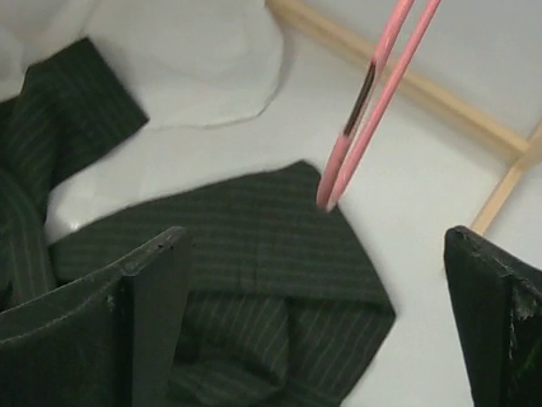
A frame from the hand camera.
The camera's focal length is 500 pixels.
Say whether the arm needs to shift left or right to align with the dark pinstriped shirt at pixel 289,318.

left

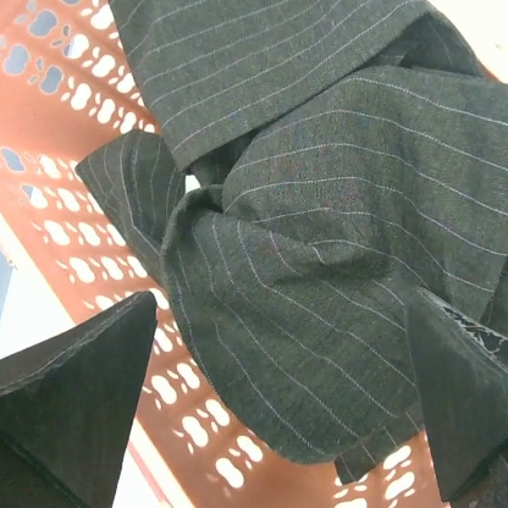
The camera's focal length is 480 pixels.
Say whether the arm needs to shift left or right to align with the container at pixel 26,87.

left

